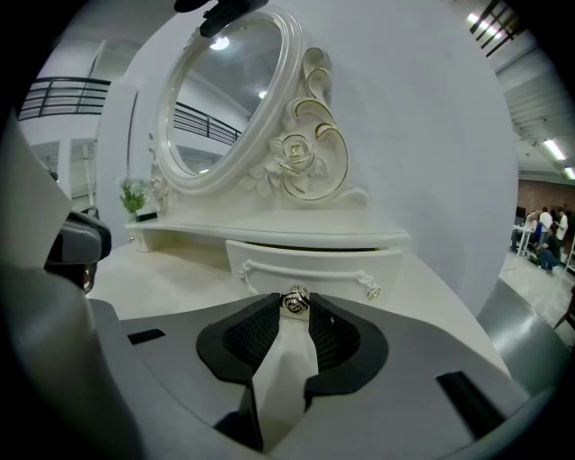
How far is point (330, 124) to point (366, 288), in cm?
23

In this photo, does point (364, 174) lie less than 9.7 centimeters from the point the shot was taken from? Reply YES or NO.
NO

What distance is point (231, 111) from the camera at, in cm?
202

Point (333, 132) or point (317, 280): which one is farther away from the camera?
point (333, 132)

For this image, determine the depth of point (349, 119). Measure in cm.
19

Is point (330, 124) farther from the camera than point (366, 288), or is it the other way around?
point (330, 124)

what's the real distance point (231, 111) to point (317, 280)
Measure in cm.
323

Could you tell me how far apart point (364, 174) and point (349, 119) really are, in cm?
10

